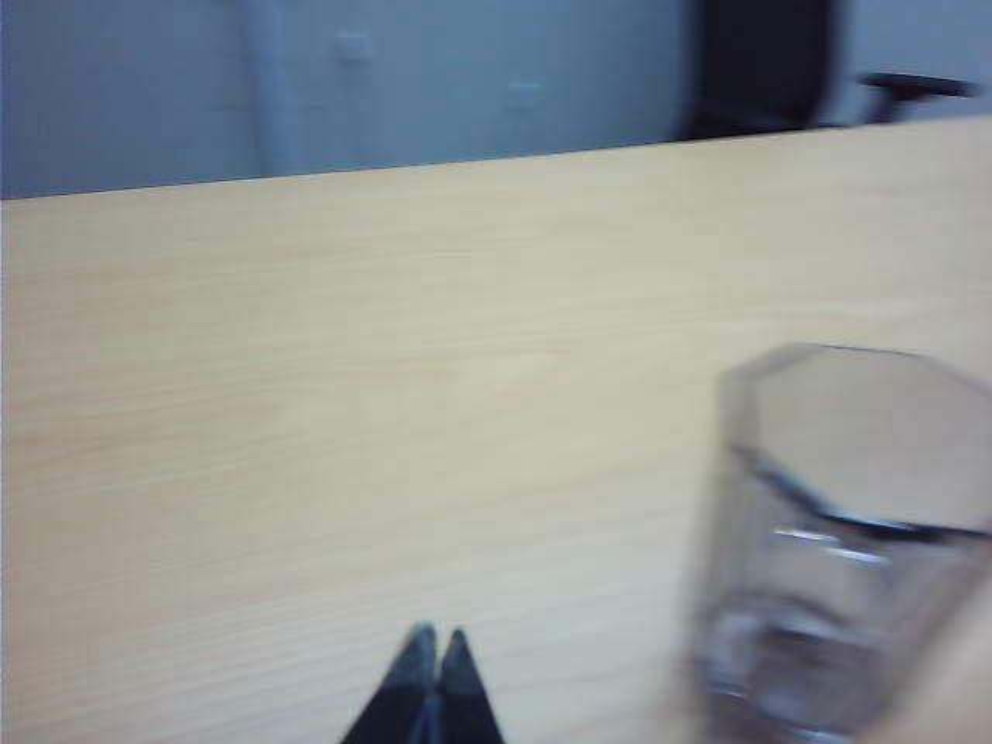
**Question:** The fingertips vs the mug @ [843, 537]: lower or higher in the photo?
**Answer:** The fingertips are lower in the photo.

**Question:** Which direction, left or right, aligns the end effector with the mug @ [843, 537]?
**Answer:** From what I can see, right.

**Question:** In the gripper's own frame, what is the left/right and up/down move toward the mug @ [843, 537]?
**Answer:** Move the gripper 83 mm right and 29 mm down.

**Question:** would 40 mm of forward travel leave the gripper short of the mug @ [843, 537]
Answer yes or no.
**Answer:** Yes.

